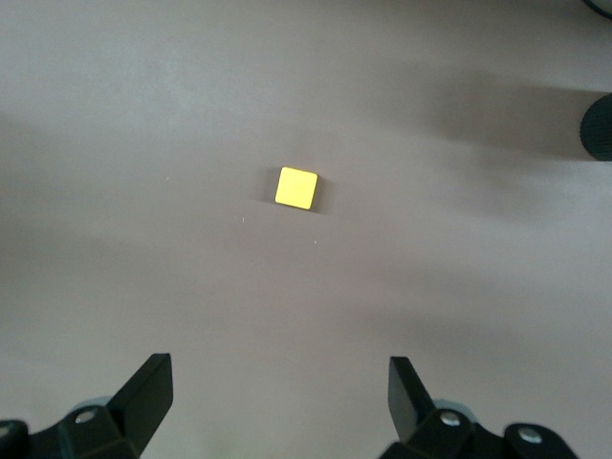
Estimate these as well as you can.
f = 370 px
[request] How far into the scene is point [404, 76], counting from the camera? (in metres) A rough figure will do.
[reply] 0.53 m
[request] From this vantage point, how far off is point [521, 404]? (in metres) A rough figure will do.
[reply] 0.61 m
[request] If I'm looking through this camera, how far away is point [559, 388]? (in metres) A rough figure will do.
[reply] 0.60 m
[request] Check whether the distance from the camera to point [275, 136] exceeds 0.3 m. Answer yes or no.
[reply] yes
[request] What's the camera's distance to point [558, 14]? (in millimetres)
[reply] 503 mm
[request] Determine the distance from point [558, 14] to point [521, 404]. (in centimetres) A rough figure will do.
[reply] 60 cm
